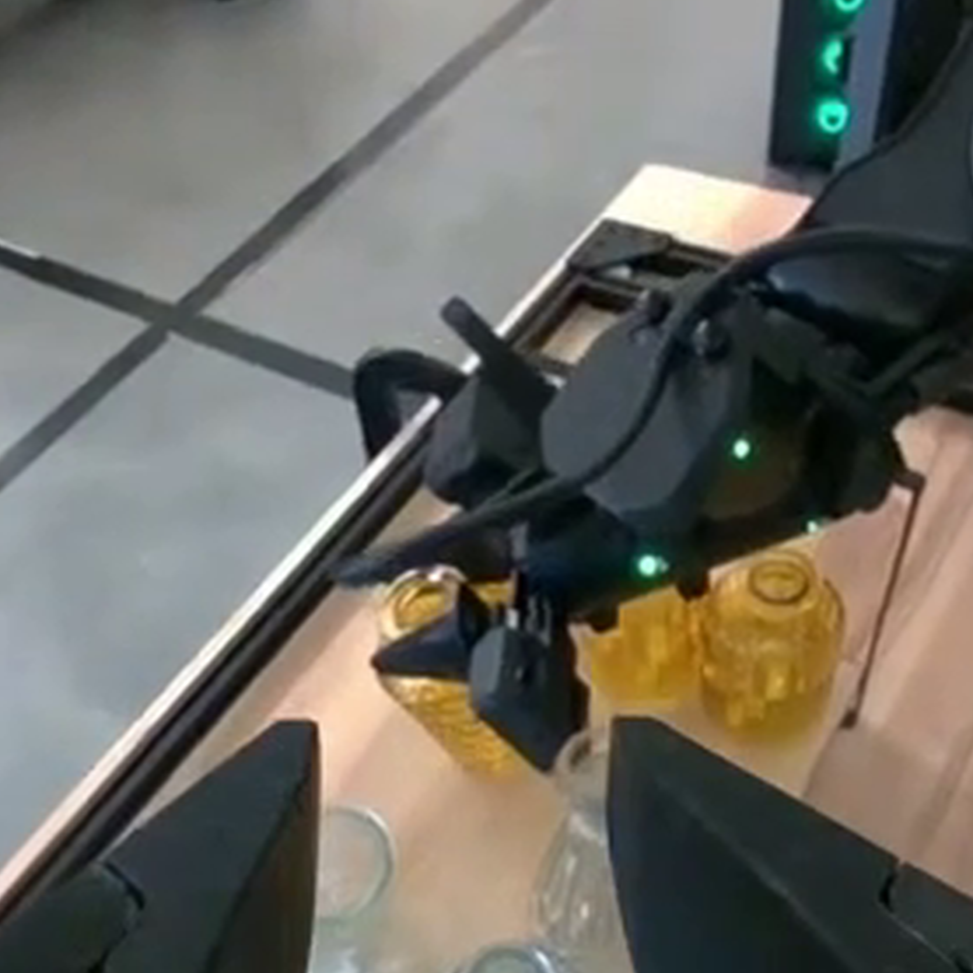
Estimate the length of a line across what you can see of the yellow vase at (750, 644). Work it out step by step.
Physical size ≈ 6.0 cm
Opposite edges: (701, 644), (841, 644)
Apparent size = 841 - 701 = 140 px
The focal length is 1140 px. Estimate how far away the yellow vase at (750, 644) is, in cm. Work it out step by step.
Distance from the camera = focal length * physical size / apparent size = 1140 * 6.0 / 140 = 48.9 cm
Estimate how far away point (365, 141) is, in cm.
275.7
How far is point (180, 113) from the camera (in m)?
3.016
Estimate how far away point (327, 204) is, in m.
2.611
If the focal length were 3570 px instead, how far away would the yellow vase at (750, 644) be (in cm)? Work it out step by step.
Distance from the camera = focal length * physical size / apparent size = 3570 * 6.0 / 140 = 153.0 cm
